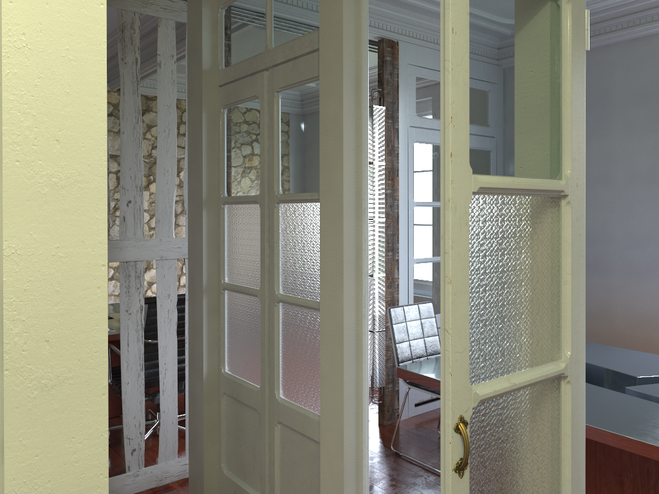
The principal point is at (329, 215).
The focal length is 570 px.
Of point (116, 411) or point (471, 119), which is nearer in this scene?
point (471, 119)

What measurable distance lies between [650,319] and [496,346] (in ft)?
11.2

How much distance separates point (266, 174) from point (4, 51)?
78.2 inches

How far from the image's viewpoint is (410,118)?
4.25m

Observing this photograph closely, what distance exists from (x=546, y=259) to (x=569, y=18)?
0.58 m

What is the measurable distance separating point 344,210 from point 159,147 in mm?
1575

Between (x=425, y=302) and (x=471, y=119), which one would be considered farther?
(x=425, y=302)

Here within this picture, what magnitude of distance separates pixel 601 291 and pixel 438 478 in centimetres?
198

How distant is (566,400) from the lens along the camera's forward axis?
4.50ft

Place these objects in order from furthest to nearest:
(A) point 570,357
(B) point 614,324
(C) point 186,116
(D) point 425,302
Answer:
(B) point 614,324, (D) point 425,302, (C) point 186,116, (A) point 570,357

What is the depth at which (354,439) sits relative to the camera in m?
2.02

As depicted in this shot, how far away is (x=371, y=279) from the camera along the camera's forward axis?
13.2 ft

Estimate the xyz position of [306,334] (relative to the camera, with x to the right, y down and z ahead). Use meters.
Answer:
(-0.09, 0.49, 2.32)

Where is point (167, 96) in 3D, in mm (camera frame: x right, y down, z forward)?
(-904, -661, 3182)

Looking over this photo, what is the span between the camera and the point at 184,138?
6280 mm

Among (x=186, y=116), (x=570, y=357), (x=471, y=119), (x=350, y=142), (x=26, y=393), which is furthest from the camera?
(x=186, y=116)

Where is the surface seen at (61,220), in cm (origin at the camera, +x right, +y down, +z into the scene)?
(-28, 1, 59)

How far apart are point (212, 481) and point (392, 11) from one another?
322 centimetres

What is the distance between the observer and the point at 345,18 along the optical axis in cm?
198

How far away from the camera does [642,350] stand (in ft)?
13.3

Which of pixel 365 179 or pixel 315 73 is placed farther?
pixel 315 73

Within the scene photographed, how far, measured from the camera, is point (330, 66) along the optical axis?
6.68ft

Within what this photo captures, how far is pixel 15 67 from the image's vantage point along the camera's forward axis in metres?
0.56
